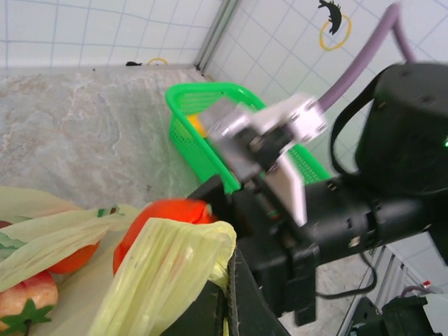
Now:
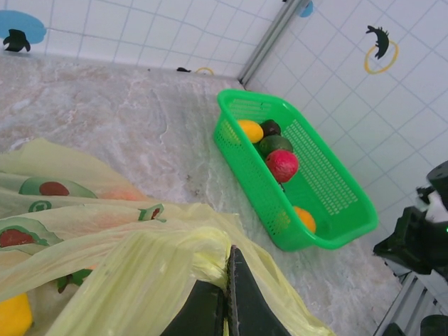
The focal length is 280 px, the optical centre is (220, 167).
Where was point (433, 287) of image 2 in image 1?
[399, 252]
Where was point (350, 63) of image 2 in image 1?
[305, 41]
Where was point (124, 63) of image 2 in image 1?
[64, 65]
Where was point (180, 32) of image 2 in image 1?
[121, 24]
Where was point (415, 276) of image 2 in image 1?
[383, 245]
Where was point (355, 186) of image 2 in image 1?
[320, 170]
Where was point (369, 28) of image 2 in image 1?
[321, 2]
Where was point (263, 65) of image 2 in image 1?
[219, 48]
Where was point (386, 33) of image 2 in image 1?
[338, 7]
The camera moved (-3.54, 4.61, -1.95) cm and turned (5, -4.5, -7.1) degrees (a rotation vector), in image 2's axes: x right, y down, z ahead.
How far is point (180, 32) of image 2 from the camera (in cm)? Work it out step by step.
Same point in image 1: (121, 24)
Lens distortion: small
With the camera's turn undone = (121, 24) rotated by (-5, 4.5, 7.1) degrees = (164, 47)
Shift in x = 164 − 180 = -16 px
Pixels from centre = 164 − 220 = -56 px
Depth = (focal length × move right − pixels from centre × move ahead) ÷ shift = (280 × (-3.54) − (-56) × (-1.95)) ÷ (-16) = (-991.2 − 109.2) ÷ (-16) = -1100.4 ÷ (-16) = 68.8 cm
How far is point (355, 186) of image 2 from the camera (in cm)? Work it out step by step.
Same point in image 1: (320, 170)
Lens distortion: small
With the camera's turn undone = (320, 170) rotated by (-5, 4.5, 7.1) degrees = (344, 209)
Shift in y = 209 − 186 = 23 px
Pixels from centre = 209 − 167 = 42 px
Depth = (focal length × move down − pixels from centre × move ahead) ÷ shift = (280 × 4.61 − 42 × (-1.95)) ÷ 23 = (1290.8 − (-81.9)) ÷ 23 = 1372.7 ÷ 23 = 59.7 cm
